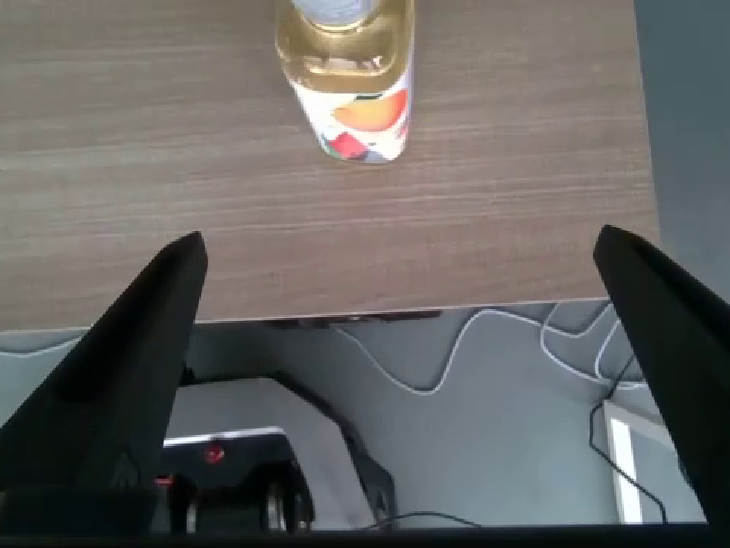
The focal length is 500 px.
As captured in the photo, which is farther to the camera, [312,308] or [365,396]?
[365,396]

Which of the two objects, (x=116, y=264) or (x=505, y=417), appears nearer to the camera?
(x=116, y=264)

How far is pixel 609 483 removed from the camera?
3.464ft

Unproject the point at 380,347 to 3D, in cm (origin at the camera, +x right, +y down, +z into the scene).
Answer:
(3.6, 16.5, 111.6)

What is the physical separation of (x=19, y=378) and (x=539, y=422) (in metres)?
1.144

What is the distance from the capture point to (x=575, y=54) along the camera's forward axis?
36.3 centimetres

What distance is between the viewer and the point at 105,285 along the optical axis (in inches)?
14.18

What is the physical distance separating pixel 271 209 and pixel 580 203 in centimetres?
22.0

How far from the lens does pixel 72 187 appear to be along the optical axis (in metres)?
0.369

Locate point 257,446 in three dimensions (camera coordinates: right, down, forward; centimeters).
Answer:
(-18.8, 30.4, 87.0)

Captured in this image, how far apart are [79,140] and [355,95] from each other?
0.827 feet

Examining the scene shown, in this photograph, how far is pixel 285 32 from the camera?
0.714 ft

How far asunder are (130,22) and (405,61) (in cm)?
26.7

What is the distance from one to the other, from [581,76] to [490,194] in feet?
0.362

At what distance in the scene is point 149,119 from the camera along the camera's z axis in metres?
0.371

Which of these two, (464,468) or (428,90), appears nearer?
(428,90)

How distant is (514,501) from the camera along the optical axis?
42.07 inches

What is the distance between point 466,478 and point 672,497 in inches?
16.49

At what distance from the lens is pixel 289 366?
1.105 metres

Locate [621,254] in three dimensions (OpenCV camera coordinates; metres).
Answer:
(0.058, -0.004, 0.113)

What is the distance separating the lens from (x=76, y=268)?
1.189 feet
